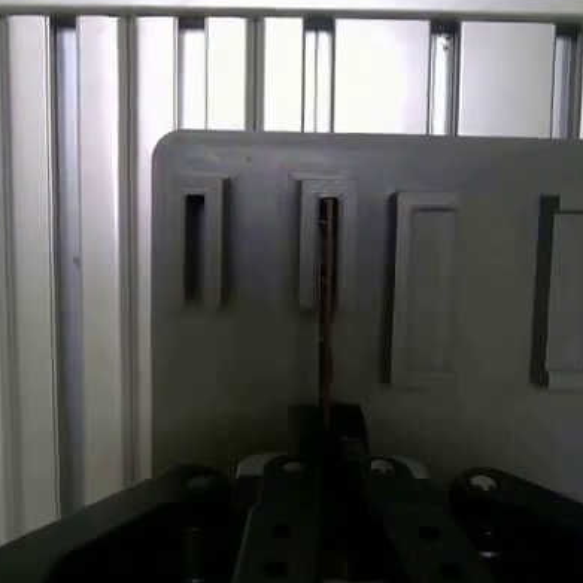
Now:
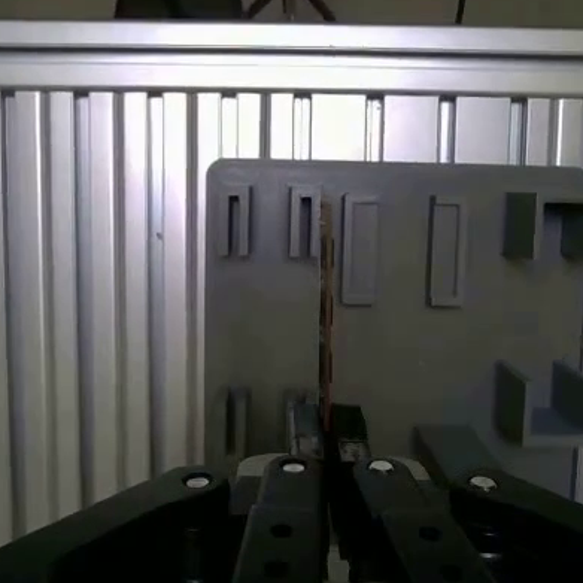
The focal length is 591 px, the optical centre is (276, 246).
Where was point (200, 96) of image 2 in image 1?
[143, 22]
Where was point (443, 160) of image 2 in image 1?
[560, 132]
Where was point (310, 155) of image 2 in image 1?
[333, 125]
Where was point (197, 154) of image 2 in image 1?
[138, 121]
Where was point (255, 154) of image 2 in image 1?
[238, 122]
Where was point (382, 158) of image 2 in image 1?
[456, 130]
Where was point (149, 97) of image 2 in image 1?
[55, 24]
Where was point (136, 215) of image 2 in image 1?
[34, 222]
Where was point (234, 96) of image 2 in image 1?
[201, 22]
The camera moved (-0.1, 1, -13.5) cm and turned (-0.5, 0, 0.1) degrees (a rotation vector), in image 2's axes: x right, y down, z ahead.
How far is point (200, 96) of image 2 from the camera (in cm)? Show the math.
In image 1: (143, 22)
Lens distortion: small
Without the rotation = (143, 22) rotated by (0.5, 0, -0.1) degrees = (142, 16)
Disparity in y = 16 - 96 = -80 px
Pixels from centre = 16 - 246 = -230 px
Depth = (focal length * move down - pixels from centre * move ahead) / disparity = (591 * 1 - (-230) * (-13.5)) / (-80) = (591 - 3105) / (-80) = -2514 / (-80) = 31.4 cm
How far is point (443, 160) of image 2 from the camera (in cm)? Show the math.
In image 1: (560, 132)
Lens distortion: small
Without the rotation = (560, 132) rotated by (0.5, 0, -0.1) degrees = (560, 126)
Disparity in x = 560 - 443 = 117 px
Pixels from centre = 560 - 276 = 284 px
Depth = (focal length * move right - pixels from centre * move ahead) / disparity = (591 * (-0.1) - 284 * (-13.5)) / 117 = (-59.1 - (-3834)) / 117 = 3774.9 / 117 = 32.3 cm
